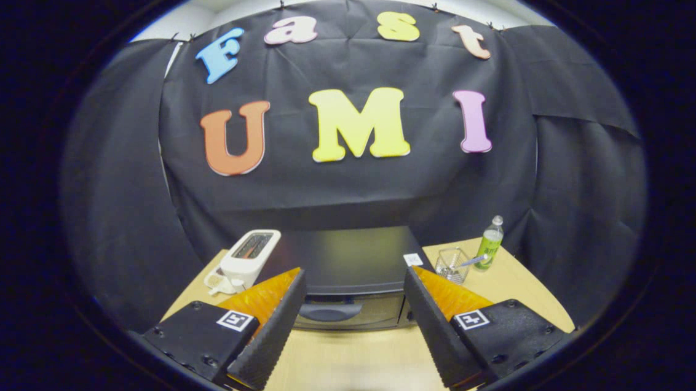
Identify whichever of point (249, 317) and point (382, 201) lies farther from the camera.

Point (382, 201).

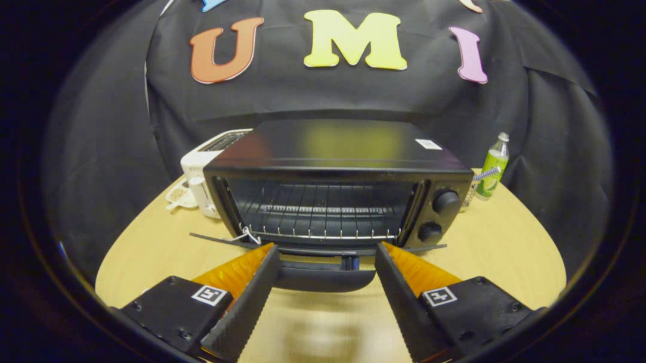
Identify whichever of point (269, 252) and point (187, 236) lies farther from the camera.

Point (187, 236).

